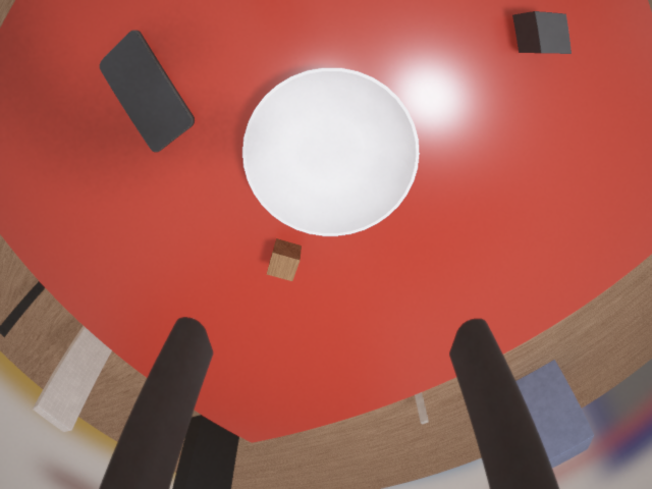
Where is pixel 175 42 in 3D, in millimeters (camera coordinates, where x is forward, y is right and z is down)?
(279, -170, -229)

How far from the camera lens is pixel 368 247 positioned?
421 mm

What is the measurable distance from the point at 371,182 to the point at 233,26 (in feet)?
0.79

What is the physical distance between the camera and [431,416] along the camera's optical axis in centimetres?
235.9

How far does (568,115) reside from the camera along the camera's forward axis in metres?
0.32

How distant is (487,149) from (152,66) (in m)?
0.41

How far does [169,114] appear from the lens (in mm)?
316

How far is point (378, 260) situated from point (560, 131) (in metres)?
0.32

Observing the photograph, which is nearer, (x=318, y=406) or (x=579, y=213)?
(x=579, y=213)

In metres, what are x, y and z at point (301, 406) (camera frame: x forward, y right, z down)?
(0.637, -0.055, 0.361)

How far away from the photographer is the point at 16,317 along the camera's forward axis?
4.045 ft

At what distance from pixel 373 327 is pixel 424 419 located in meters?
1.74

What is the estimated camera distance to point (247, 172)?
0.32m

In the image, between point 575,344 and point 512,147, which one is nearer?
point 512,147

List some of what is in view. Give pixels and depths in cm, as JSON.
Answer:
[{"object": "block", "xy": [542, 33], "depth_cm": 22.7}, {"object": "bowl", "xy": [330, 152], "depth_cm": 35.0}, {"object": "phone", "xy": [146, 92], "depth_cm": 29.9}, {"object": "cube", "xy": [284, 260], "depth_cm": 38.9}]

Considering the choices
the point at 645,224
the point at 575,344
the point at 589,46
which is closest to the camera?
the point at 589,46

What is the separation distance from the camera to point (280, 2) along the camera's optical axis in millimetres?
264

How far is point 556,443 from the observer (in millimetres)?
1543
